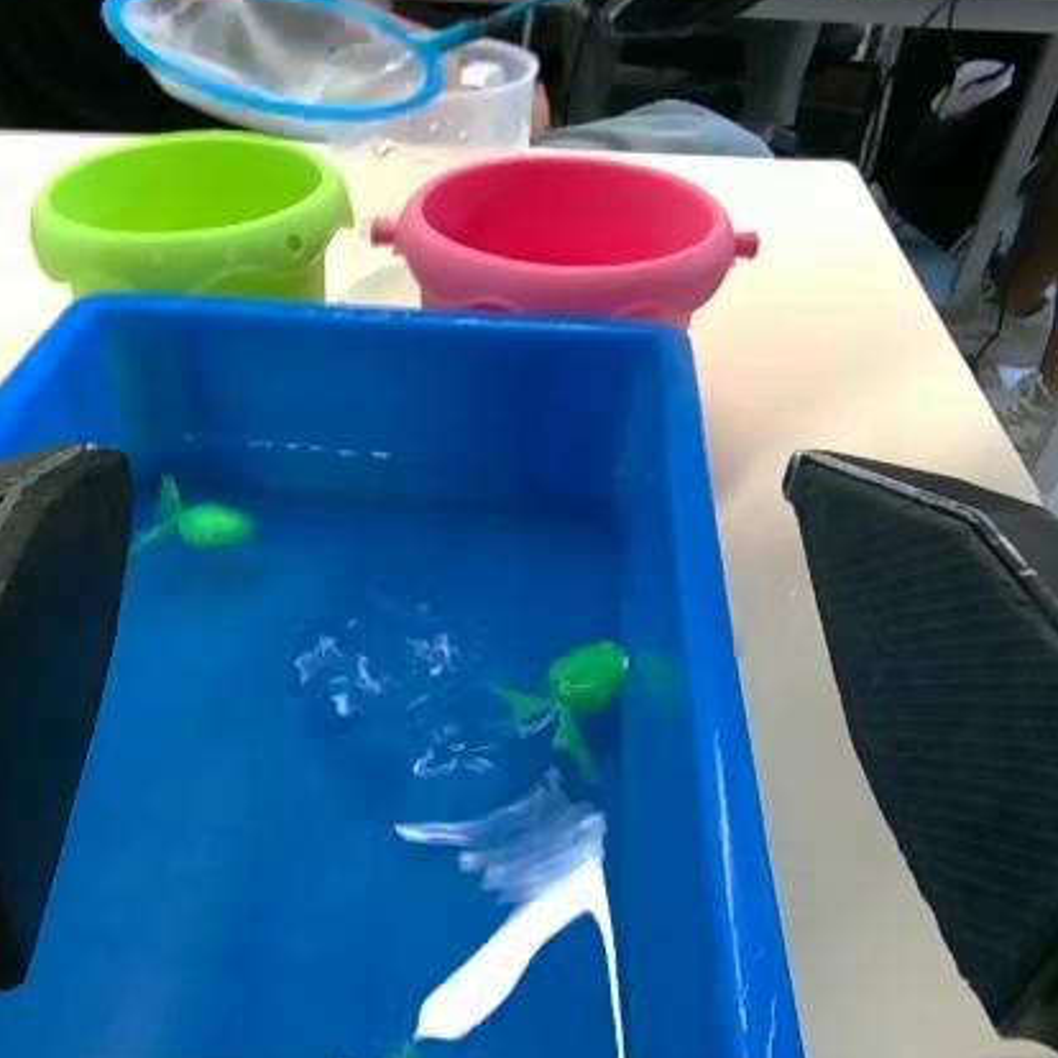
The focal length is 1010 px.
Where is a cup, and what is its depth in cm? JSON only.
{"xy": [169, 190], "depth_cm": 40.8}
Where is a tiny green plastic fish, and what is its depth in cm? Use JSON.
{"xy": [586, 681], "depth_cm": 26.4}
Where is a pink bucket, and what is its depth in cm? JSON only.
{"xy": [527, 233], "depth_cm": 39.8}
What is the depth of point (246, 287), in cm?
34.1
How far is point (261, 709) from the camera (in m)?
0.271
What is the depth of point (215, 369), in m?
0.330
